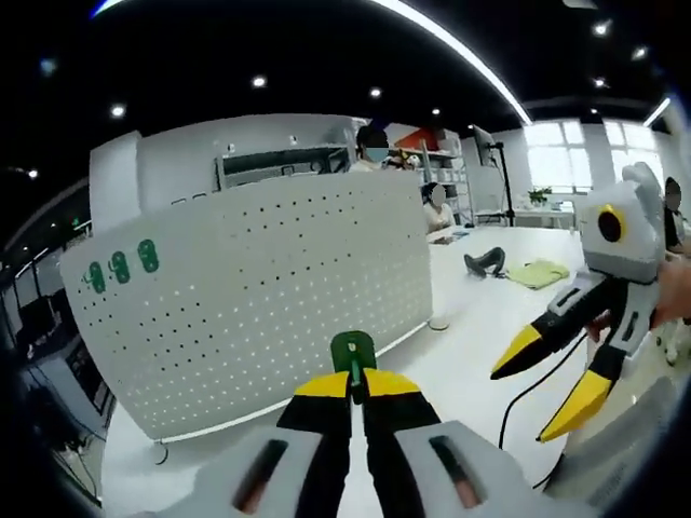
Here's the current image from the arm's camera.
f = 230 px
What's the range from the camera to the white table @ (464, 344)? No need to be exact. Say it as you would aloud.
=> Forty-three centimetres.
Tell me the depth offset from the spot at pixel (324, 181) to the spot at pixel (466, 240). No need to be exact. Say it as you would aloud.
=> Ninety-eight centimetres.
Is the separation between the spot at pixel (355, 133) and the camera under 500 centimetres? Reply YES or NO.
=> YES.
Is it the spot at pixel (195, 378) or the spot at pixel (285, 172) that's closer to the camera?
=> The spot at pixel (195, 378).
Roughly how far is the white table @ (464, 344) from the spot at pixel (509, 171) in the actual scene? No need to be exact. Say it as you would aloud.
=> Five hundred fifty-five centimetres.
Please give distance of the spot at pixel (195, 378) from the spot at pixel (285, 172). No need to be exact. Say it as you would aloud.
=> Two hundred eighty-four centimetres.
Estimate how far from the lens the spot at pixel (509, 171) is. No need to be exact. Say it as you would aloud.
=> Four hundred eight centimetres.
